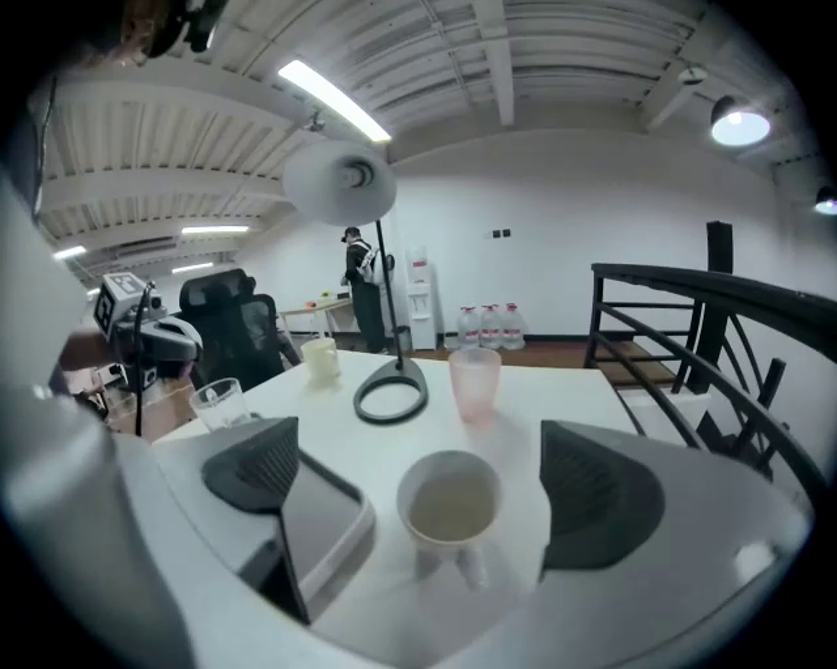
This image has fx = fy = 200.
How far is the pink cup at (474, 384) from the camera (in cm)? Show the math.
Actual size ≈ 6.3 cm
Edges: (453, 384), (497, 384)
Size in pixels = 497 - 453 = 44 px
Depth = focal length × actual size / size in pixels = 200 × 6.3 / 44 = 28.6 cm
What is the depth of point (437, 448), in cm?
24.2
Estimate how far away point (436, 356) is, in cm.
229.0
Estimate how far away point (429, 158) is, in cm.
209.7
